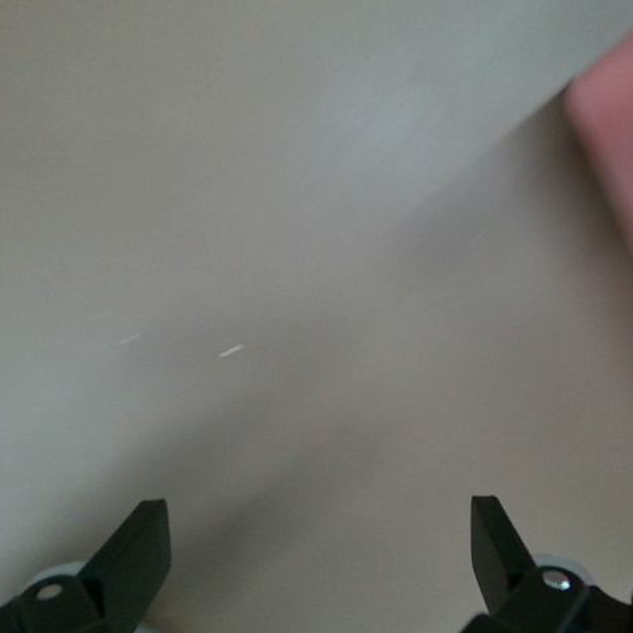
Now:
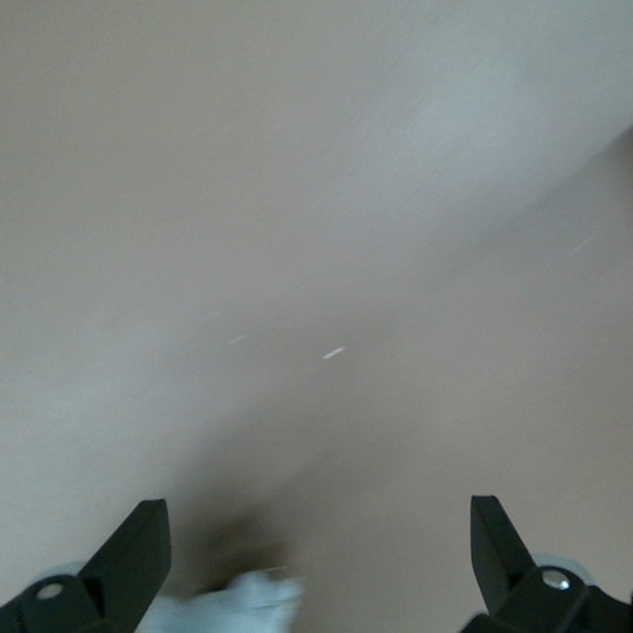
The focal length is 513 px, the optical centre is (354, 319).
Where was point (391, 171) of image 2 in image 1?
[275, 171]
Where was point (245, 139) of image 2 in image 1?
[120, 135]
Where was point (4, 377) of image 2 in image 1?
out of view
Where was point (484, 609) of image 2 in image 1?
on the gripper
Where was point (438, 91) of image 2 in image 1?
[322, 91]
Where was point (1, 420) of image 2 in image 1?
out of view
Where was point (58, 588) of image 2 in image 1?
on the gripper
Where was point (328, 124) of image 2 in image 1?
[208, 122]
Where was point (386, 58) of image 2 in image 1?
[268, 56]
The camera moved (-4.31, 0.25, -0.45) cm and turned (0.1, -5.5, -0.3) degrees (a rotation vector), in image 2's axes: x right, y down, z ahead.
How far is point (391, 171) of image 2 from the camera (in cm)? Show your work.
In image 1: (275, 171)
Lens distortion: small
Without the rotation = (275, 171) rotated by (-0.1, 5.5, 0.3) degrees = (326, 173)
Shift in x = 326 - 391 = -65 px
Pixels from centre = 326 - 354 = -28 px
Depth = (focal length · move right - pixels from centre · move ahead) / shift = (513 · (-4.31) - (-28) · (-0.45)) / (-65) = (-2211.03 - 12.6) / (-65) = -2223.63 / (-65) = 34.2 cm
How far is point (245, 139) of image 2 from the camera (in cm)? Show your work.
In image 1: (120, 135)
Lens distortion: small
Without the rotation = (120, 135) rotated by (-0.1, 5.5, 0.3) degrees = (178, 142)
Shift in x = 178 - 245 = -67 px
Pixels from centre = 178 - 354 = -176 px
Depth = (focal length · move right - pixels from centre · move ahead) / shift = (513 · (-4.31) - (-176) · (-0.45)) / (-67) = (-2211.03 - 79.2) / (-67) = -2290.23 / (-67) = 34.2 cm
